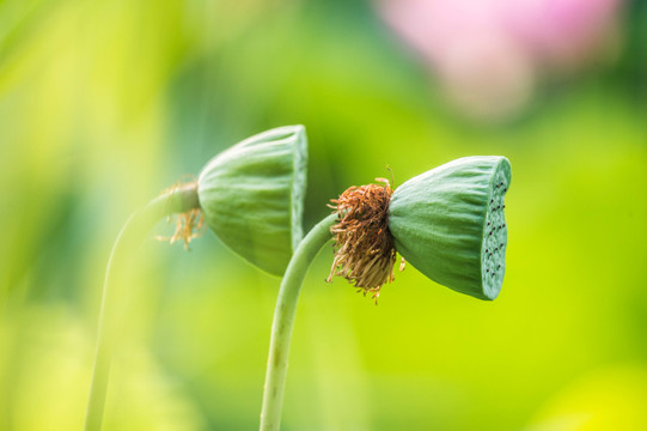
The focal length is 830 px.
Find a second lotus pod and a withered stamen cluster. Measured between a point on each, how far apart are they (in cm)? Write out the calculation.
Second lotus pod: pixel (258, 196), depth ≈ 44.2 cm
Withered stamen cluster: pixel (364, 237), depth ≈ 41.0 cm
Difference in the image plane ≈ 5.8 cm
Depth difference = 44.2 - 41.0 = 3.2 cm
Total distance = sqrt(difference in the image plane^2 + depth difference^2) = sqrt(5.8^2 + 3.2^2) = 6.6 cm
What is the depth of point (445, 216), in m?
0.383
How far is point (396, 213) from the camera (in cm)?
40.8
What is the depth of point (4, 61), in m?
0.499
